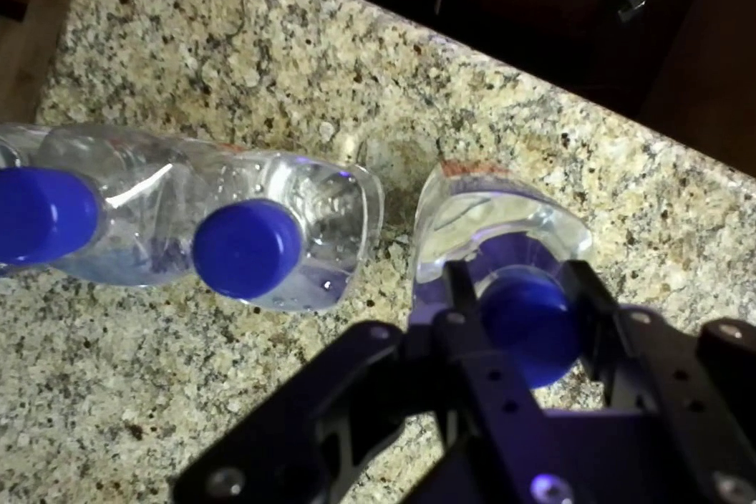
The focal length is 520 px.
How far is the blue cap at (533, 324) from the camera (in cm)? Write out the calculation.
True size ≈ 3.4 cm
Opposite edges: (494, 278), (570, 366)
Apparent size = √((570 - 494)² + (366 - 278)²) = 116 px
Depth = focal length · true size / apparent size = 520 · 3.4 / 116 = 15.2 cm
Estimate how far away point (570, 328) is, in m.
0.15
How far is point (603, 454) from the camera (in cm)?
8.6
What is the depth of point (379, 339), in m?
0.12
